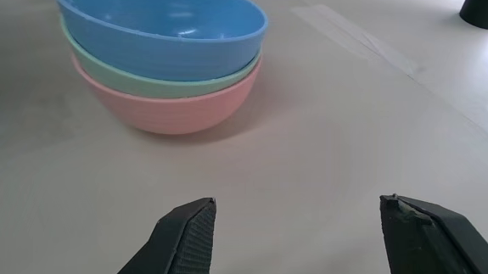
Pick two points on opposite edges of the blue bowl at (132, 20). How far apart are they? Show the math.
True size ≈ 11.8 cm
Edges: (59, 6), (260, 46)
Size in pixels = √((260 - 59)² + (46 - 6)²) = 205 px
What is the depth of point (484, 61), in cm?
39.4
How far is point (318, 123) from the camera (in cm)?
27.8
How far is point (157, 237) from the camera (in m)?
0.07
